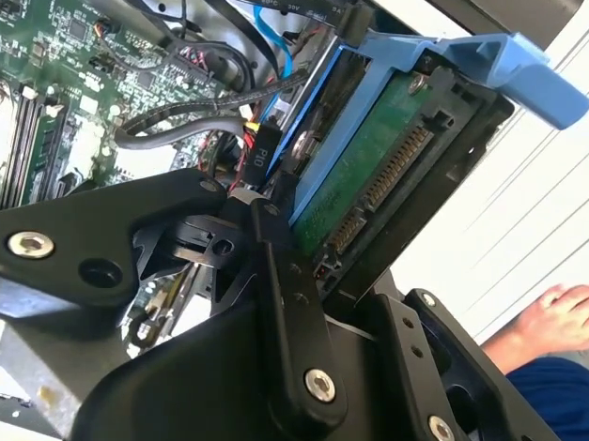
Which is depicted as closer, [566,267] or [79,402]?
[79,402]

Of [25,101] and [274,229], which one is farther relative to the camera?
[25,101]

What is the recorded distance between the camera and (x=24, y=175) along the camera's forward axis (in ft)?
1.092

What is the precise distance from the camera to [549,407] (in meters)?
0.636

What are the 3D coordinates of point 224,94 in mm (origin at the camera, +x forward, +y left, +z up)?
(305, 57, 104)

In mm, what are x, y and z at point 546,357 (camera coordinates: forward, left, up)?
(708, -483, -263)

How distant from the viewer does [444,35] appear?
0.149m

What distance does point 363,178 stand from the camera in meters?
0.101

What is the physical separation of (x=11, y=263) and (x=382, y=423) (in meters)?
0.074

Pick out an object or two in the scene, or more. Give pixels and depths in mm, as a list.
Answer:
- ribbed table (521, 211): 370 mm

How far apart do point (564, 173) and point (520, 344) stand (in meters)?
0.376

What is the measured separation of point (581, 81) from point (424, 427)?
1.175 feet

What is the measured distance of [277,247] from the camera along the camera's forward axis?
9.7 cm

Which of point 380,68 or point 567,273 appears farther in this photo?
point 567,273

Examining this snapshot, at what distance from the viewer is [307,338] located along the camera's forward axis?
0.074 metres

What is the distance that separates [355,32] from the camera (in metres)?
0.135

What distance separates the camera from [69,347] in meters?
0.065
